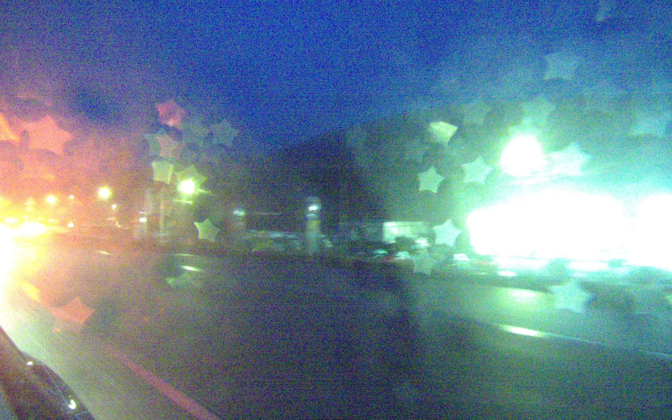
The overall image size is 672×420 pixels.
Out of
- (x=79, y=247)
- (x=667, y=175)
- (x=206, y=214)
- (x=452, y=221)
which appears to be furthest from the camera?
(x=206, y=214)

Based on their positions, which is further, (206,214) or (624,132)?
(206,214)

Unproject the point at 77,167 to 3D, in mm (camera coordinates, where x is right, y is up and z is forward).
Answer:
(-22099, 3488, 30490)

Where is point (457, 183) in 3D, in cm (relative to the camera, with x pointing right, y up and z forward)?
(991, 191, 2733)

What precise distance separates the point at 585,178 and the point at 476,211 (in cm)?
2736

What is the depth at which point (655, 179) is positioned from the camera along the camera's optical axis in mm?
19138

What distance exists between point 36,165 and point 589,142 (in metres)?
40.5

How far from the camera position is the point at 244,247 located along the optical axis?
15.7 meters

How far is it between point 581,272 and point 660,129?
20057 millimetres

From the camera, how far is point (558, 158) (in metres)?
22.9

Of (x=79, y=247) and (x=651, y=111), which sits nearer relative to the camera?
(x=79, y=247)

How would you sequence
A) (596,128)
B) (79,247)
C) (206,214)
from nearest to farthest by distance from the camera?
1. (79,247)
2. (596,128)
3. (206,214)

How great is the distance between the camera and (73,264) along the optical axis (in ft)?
33.6

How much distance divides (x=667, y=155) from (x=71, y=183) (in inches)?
1694

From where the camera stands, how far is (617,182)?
2069cm

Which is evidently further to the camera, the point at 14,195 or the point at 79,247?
the point at 14,195

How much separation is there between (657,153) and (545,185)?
642cm

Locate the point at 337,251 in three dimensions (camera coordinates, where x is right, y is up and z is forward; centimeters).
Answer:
(22, -133, 1117)

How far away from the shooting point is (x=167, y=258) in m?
11.5

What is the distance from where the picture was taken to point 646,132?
69.4 feet

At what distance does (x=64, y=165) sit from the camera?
1171 inches

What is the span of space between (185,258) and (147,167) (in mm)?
75709

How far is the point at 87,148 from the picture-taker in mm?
3281
